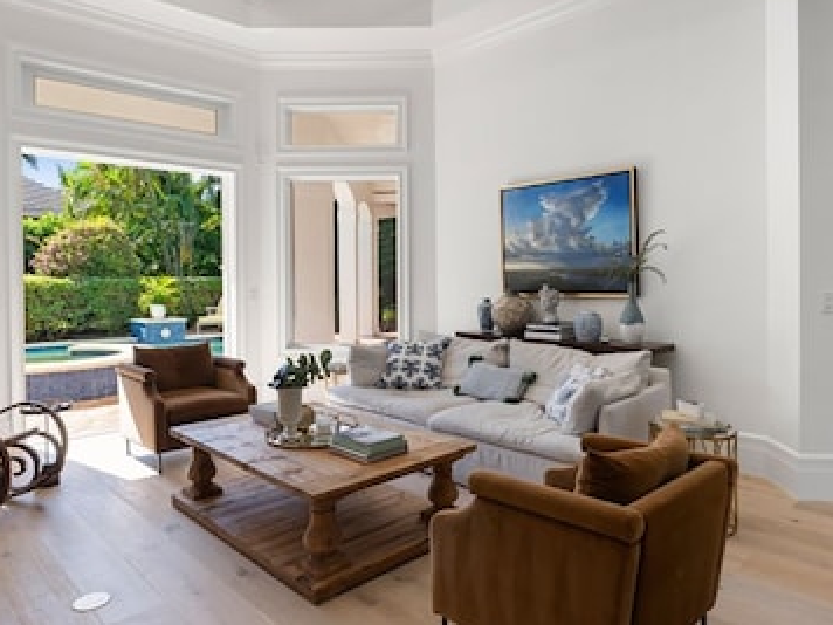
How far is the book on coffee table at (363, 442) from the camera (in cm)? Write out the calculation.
Edges: (330, 437), (407, 451)
True size ~ 39.2 cm
Size in pixels = sqrt((407 - 330)**2 + (451 - 437)**2) = 78 px
Focal length ~ 610 px
Depth = focal length * true size / size in pixels = 610 * 39.2 / 78 = 306.6 cm
